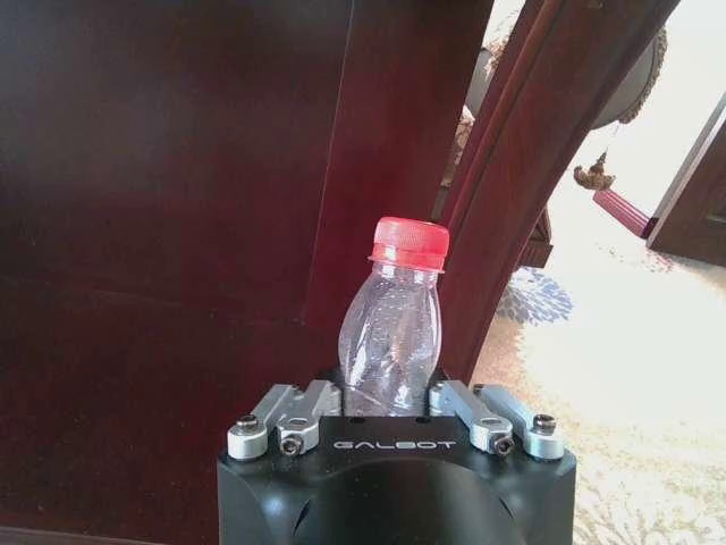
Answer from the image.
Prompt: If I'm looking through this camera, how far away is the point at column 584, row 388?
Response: approximately 97.3cm

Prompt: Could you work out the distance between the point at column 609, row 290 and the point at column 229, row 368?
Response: approximately 122.7cm

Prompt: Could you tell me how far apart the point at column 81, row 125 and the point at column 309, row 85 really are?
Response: approximately 37.2cm

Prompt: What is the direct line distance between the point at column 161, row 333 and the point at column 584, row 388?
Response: approximately 87.7cm

